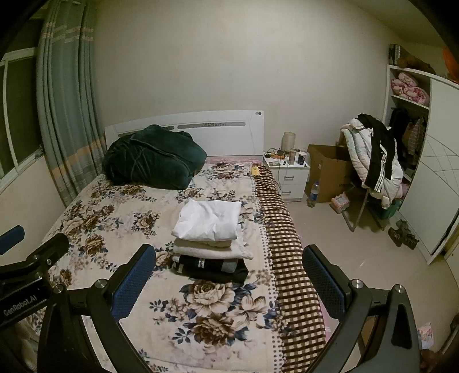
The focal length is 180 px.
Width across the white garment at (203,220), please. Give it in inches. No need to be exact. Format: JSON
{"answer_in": 8}
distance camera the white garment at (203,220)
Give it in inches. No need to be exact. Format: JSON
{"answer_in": 24}
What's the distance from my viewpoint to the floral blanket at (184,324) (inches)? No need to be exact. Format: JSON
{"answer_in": 19}
